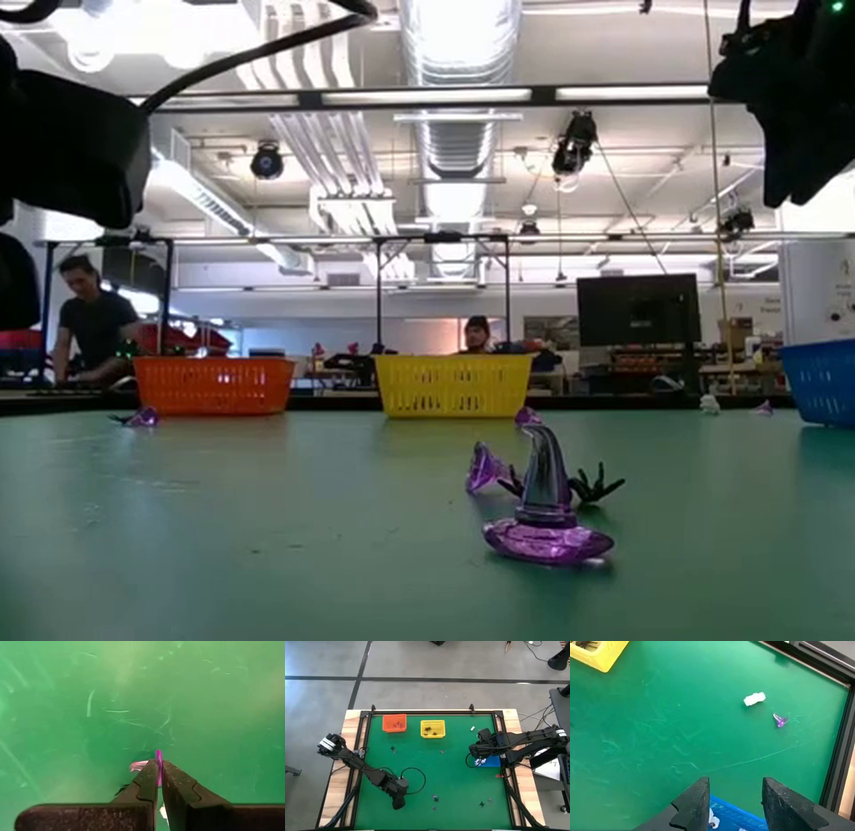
**Question:** If I want the fingers aimed exactly at the blue basket located at x=729, y=825, how do I shift them without going forward (centimeters)? Number only. Positive means left and down.
**Answer:** (0.2, 12.0)

**Question:** how far forward along the tool axis is the blue basket located at x=729, y=825 relative to the finger tips
[centimeters] Number only.
**Answer:** 11.7

